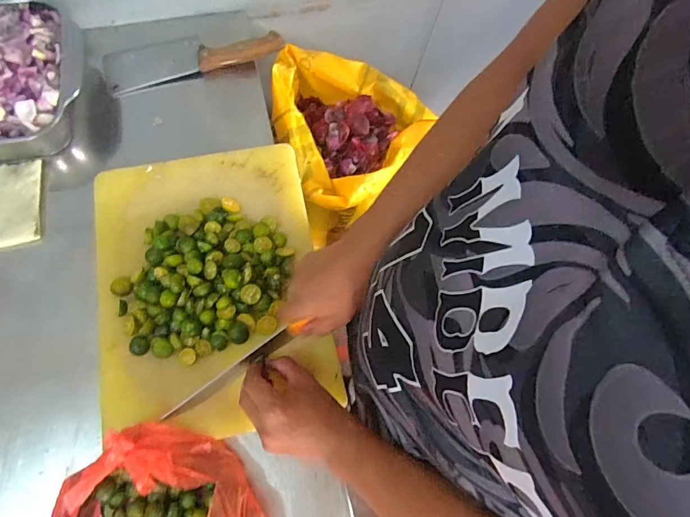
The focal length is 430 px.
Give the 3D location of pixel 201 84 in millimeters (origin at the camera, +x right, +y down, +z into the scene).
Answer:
(-252, -304, 737)

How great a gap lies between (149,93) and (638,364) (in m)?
0.772

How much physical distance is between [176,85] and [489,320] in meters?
0.692

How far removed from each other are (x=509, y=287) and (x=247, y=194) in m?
0.477

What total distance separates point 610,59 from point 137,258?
57.1 centimetres

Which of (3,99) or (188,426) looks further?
(3,99)

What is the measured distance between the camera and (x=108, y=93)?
0.690m

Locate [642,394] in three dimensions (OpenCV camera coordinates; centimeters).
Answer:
(9.8, 4.5, 15.1)

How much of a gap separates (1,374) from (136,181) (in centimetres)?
31.0

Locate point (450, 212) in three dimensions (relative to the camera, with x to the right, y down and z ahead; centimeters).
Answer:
(6.7, -3.0, 28.6)

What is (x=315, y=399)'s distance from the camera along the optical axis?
0.478 meters

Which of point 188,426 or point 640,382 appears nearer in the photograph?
point 640,382

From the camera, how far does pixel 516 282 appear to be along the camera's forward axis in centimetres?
22.6

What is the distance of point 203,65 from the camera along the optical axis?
716 mm

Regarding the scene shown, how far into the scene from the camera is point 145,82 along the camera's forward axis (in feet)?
2.307

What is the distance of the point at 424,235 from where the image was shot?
0.314 meters

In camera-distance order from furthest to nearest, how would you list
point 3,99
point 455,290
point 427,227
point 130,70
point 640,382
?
point 130,70 > point 3,99 > point 427,227 > point 455,290 > point 640,382

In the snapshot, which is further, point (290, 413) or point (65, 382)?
point (65, 382)

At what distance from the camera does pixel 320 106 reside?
2.924 ft

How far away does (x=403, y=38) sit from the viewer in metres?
0.977

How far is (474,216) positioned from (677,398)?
135mm

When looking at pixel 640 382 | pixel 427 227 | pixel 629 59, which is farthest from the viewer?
pixel 427 227

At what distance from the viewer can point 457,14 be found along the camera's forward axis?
3.130 feet
